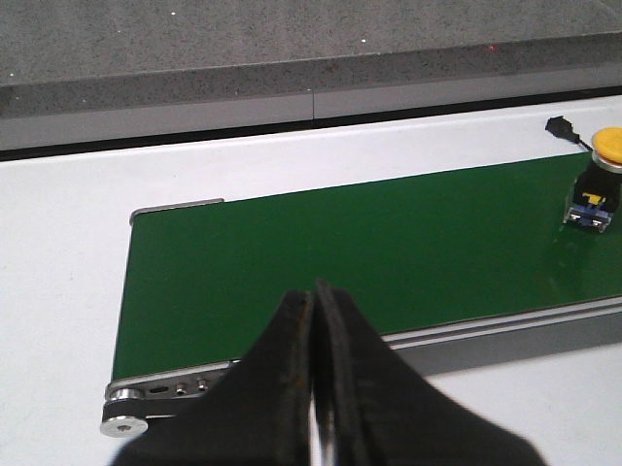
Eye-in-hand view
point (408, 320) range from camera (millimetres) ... 327
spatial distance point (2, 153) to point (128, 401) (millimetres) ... 429
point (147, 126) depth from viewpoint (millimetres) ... 577
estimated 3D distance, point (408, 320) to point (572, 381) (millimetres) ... 148
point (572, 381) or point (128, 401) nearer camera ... point (128, 401)
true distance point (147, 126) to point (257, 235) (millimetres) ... 274
